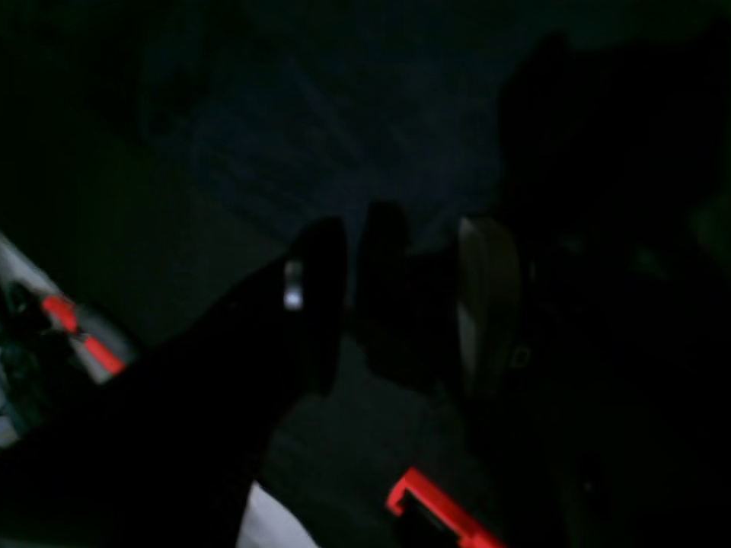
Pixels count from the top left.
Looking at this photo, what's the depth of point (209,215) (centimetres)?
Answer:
Maybe 22.8 cm.
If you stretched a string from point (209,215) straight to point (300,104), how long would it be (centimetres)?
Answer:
The distance is about 9.5 cm.
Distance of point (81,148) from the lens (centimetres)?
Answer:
I'd say 28.5 cm.
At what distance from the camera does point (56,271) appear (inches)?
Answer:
Roughly 16.1 in.
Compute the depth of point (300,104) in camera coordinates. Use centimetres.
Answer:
16.0 cm, roughly.
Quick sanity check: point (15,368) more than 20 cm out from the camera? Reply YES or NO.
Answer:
YES
